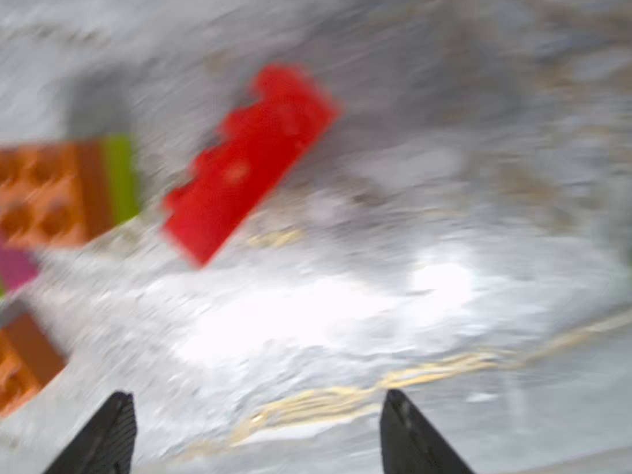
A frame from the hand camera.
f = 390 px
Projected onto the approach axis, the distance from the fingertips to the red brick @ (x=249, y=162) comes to 4 cm.
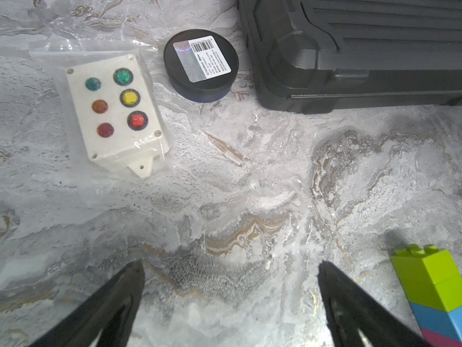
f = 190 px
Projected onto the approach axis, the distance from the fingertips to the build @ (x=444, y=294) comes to 3 cm.
